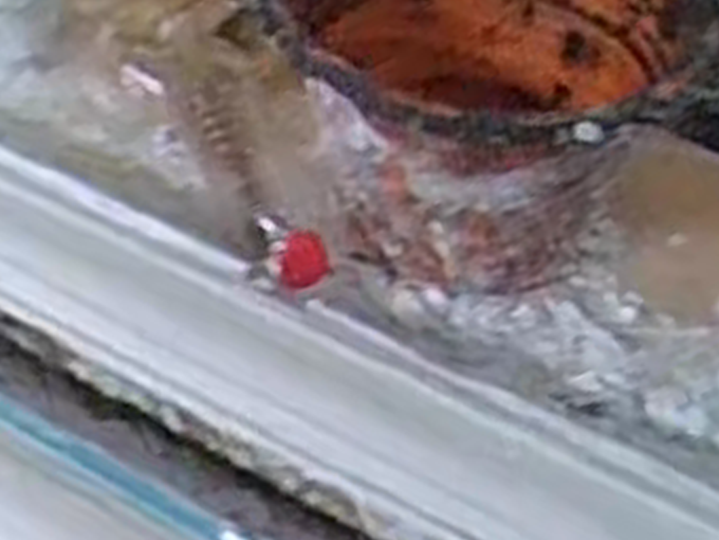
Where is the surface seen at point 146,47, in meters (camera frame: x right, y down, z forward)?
(-0.145, -0.152, 1.032)

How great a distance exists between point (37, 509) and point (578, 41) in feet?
1.480

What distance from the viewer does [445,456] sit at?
72.5 cm

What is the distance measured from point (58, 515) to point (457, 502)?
183 millimetres

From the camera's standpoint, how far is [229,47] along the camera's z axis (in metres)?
0.965

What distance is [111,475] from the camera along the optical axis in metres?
0.711

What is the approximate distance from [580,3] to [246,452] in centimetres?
35.7

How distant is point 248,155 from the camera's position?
36.21 inches

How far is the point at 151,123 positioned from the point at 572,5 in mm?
282

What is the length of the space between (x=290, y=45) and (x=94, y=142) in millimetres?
247

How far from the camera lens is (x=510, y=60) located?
38.51 inches

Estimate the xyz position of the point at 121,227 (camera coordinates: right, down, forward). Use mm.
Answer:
(-129, -23, 824)

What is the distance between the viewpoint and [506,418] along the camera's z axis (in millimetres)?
743

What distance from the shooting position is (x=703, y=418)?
81.9cm

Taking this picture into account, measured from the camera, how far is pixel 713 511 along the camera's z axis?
70.3 centimetres

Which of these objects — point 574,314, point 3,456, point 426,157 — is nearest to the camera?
point 3,456

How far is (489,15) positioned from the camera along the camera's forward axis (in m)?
0.975

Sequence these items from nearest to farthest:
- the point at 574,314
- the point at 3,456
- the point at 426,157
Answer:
the point at 3,456 → the point at 426,157 → the point at 574,314

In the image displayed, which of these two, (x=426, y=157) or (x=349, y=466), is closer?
(x=349, y=466)

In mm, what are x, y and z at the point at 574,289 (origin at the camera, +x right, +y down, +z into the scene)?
(128, 11, 904)

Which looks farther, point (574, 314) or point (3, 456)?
point (574, 314)

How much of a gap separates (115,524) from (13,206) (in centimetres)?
21.2
